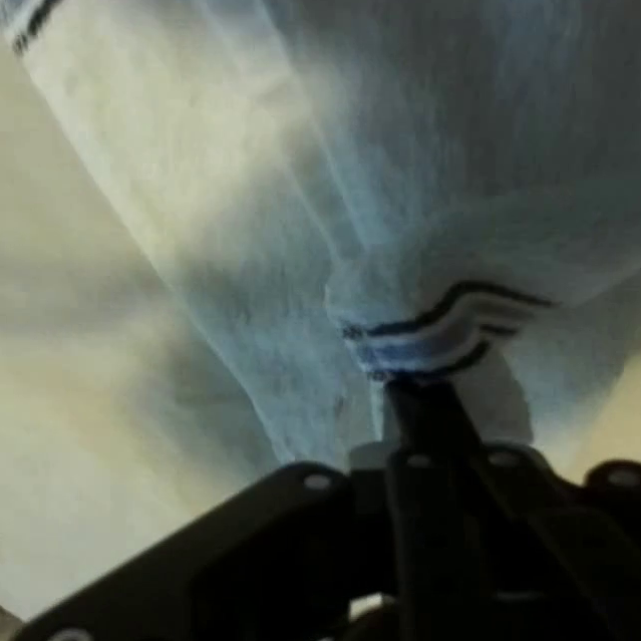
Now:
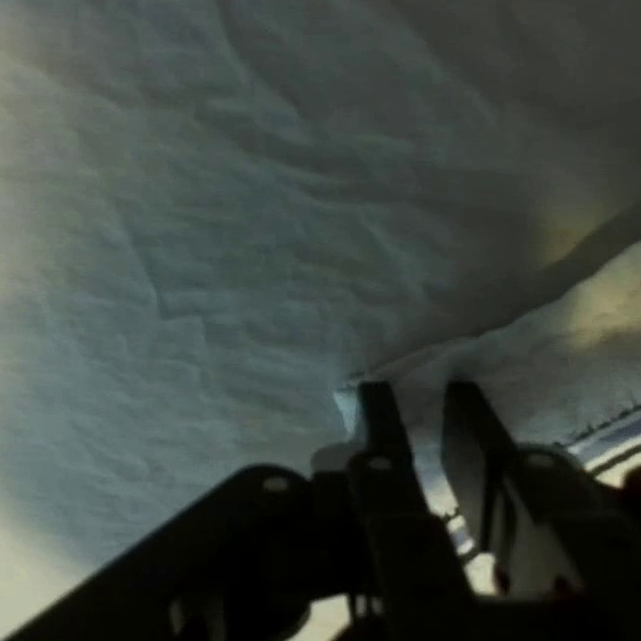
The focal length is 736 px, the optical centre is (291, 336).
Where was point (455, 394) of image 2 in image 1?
on the gripper
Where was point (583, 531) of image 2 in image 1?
on the gripper
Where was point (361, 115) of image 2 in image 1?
out of view
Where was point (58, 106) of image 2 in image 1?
out of view
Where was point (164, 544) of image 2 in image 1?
on the gripper
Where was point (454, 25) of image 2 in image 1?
out of view
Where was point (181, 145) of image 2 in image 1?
out of view
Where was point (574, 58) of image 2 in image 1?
out of view
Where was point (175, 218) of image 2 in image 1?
out of view
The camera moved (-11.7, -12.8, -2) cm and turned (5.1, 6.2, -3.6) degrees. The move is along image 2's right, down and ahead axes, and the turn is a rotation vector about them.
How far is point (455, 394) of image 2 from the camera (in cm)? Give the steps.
In image 1: it moves with the camera, so can't triangulate
Depth: about 16.0 cm
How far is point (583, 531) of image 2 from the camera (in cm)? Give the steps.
In image 1: it moves with the camera, so can't triangulate
Depth: about 10.0 cm
